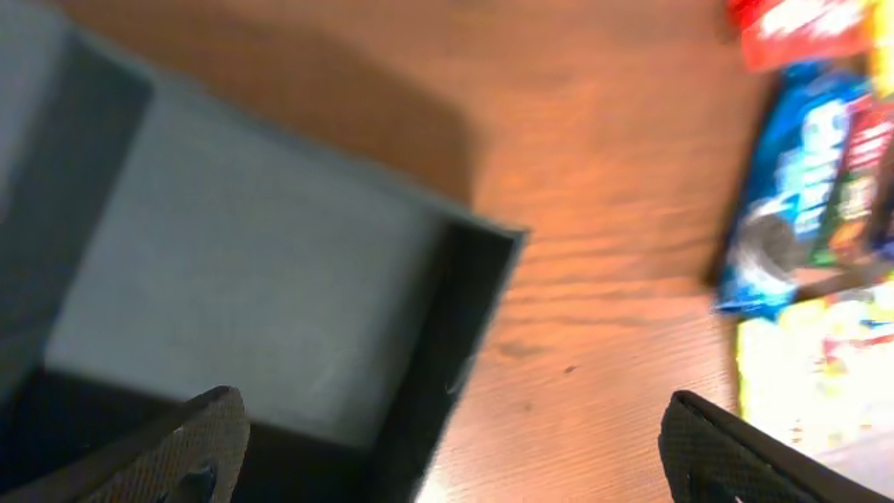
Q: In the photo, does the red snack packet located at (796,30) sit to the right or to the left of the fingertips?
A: right
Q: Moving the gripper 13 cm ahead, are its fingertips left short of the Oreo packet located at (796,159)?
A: yep
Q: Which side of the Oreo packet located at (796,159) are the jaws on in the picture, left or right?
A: left
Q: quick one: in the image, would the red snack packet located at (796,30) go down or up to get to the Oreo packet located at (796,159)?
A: down
